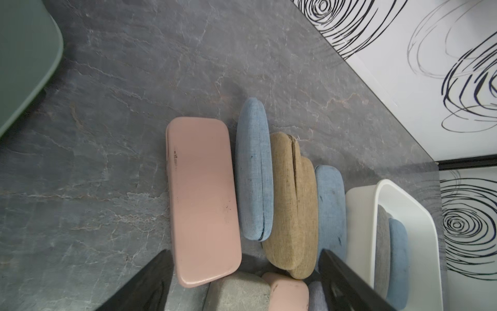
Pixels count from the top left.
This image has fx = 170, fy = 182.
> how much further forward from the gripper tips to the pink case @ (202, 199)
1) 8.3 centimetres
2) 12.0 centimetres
1
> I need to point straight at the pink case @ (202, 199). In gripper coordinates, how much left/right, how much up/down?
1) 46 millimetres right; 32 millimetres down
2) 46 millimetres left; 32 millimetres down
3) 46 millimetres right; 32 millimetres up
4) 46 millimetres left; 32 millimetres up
2
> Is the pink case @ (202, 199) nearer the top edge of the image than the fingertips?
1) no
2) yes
2
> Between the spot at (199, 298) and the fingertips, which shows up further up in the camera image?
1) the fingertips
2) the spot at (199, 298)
1
